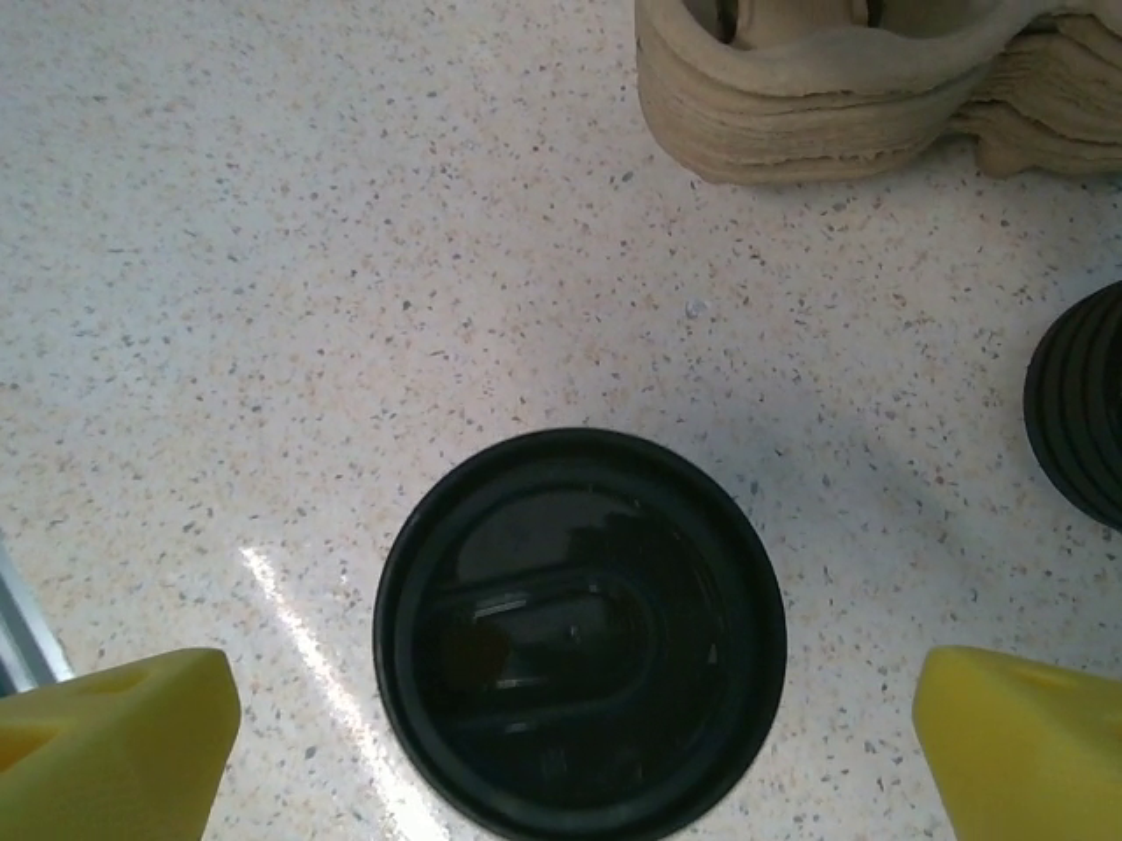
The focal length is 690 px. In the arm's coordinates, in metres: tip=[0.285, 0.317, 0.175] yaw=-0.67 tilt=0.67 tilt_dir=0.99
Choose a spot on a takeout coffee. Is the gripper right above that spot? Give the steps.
Takeout coffee: at (579, 633)
Going straight down, the gripper lands at: (588, 649)
Offset right in the picture ≈ -0.002 m
Offset up in the picture ≈ 0.002 m
Picture right, in the arm's axes = (cos(yaw), sin(yaw)) = (cos(-0.67), sin(-0.67)) = (0.784, -0.621)
Picture up, in the arm's axes = (-sin(yaw), cos(yaw)) = (0.621, 0.784)
Move = offset right × picture right + offset up × picture up = -0.002 × (0.784, -0.621) + 0.002 × (0.621, 0.784) = (0.000, 0.003) m
New position = tip + move = (0.285, 0.317) + (0.000, 0.003) = (0.285, 0.320) m
Length of the move = √(0.000² + 0.003²) = 0.003 m
Lined up (within 0.02 m)? 0.003 < 0.02, so yes
